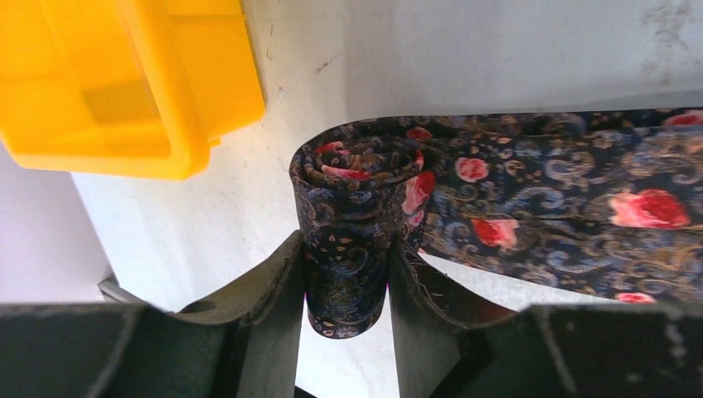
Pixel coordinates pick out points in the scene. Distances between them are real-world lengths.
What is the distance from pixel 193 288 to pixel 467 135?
306 mm

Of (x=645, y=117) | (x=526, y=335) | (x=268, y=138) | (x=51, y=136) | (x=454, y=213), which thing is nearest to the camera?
(x=526, y=335)

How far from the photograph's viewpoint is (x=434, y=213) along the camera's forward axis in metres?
0.155

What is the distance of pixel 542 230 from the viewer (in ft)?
0.432

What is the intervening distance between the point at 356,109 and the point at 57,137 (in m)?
0.281

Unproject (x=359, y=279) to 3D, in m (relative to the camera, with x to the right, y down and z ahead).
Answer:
(0.002, 0.026, 0.119)

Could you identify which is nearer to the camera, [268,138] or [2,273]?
[268,138]

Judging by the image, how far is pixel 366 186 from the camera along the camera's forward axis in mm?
108

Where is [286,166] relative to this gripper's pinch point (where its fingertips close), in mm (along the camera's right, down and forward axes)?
(-37, -37, 56)

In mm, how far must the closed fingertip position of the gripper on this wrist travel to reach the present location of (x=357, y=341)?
116

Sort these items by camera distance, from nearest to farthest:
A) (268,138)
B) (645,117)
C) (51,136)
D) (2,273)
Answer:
1. (645,117)
2. (268,138)
3. (51,136)
4. (2,273)

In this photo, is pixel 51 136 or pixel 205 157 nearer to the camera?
pixel 205 157

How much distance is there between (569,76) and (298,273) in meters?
0.109

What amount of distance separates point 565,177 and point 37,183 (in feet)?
1.849

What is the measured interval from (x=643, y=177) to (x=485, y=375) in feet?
0.316

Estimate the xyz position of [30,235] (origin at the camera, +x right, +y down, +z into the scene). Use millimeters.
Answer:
(-405, 45, 441)

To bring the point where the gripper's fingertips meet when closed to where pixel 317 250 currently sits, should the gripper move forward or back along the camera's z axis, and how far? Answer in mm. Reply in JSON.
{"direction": "back", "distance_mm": 34}

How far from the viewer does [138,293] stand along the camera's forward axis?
1.445 ft

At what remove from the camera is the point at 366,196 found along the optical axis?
0.346ft

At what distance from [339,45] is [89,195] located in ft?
1.250

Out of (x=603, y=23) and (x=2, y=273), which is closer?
(x=603, y=23)

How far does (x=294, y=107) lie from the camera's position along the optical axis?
0.185 m

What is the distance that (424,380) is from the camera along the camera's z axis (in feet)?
0.241

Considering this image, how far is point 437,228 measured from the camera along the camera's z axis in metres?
0.157

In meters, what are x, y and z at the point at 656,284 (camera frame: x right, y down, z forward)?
(0.103, 0.029, 0.120)

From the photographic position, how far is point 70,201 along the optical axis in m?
0.471

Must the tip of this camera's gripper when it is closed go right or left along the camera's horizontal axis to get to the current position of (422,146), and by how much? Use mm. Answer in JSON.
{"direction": "right", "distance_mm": 30}
